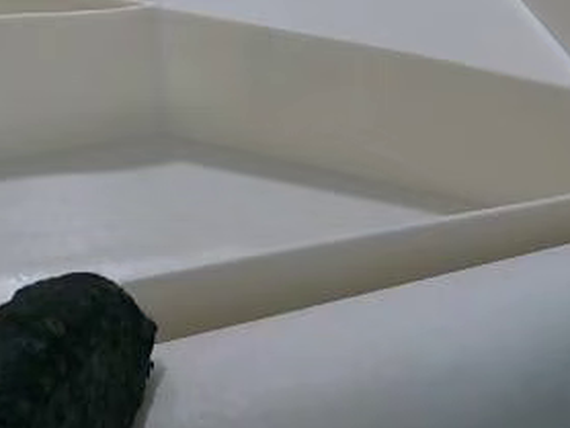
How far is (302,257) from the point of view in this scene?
4.85 inches

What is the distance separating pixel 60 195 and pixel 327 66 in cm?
6.1

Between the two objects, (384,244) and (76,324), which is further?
(384,244)

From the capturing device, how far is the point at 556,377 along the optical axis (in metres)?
0.10

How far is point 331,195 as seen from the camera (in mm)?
175

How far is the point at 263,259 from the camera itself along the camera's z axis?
123 millimetres

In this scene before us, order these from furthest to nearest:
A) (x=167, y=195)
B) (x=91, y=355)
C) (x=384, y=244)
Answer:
(x=167, y=195) → (x=384, y=244) → (x=91, y=355)

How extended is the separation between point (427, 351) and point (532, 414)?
0.01 metres

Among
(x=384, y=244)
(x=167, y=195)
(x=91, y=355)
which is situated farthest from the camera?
(x=167, y=195)

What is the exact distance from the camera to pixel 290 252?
12.3cm

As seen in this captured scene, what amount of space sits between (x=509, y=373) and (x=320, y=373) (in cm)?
2.3

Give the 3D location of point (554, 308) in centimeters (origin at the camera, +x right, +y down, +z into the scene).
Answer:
(3.5, 1.2, 10.4)

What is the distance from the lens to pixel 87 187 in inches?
6.82

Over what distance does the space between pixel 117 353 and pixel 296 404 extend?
21 millimetres

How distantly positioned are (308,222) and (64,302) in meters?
0.08

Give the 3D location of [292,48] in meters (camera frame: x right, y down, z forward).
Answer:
(0.002, -0.035, 0.175)

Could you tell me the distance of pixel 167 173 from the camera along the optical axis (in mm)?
178

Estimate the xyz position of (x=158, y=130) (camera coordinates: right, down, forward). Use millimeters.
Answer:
(-27, -19, 185)

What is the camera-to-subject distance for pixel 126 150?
182 millimetres

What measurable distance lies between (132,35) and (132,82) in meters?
0.01

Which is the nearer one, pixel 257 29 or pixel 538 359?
pixel 538 359

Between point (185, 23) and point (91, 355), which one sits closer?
point (91, 355)

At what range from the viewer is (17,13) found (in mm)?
179
